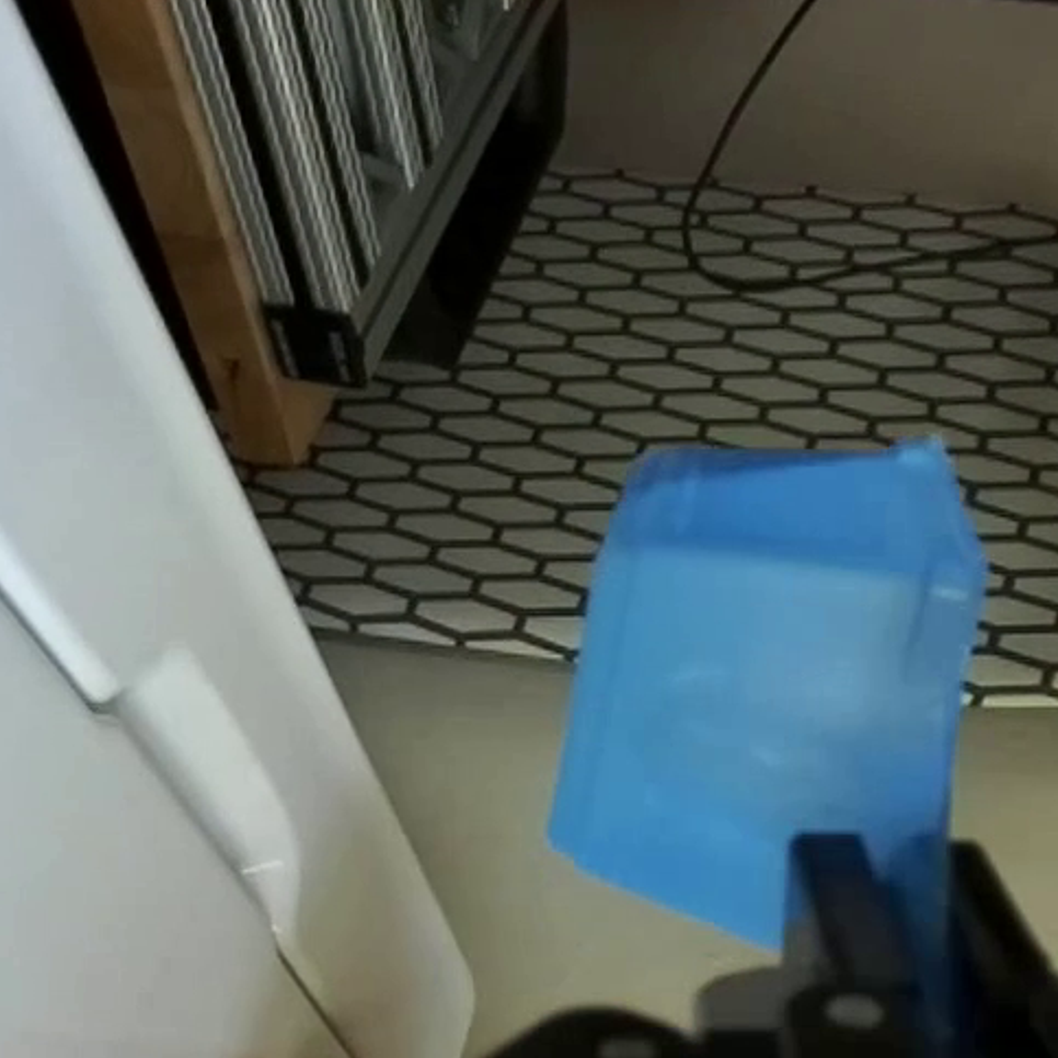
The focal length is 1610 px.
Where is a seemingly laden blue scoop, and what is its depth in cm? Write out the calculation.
Location: (783, 614)
Edges: (738, 933), (797, 454)
Size in pixels = sqrt((797 - 738)^2 + (933 - 454)^2) = 483 px
True size: about 5.3 cm
Depth = focal length * true size / size in pixels = 1610 * 5.3 / 483 = 17.7 cm
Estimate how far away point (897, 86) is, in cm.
108.2
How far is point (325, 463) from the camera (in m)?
0.98
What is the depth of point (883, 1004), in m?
0.13
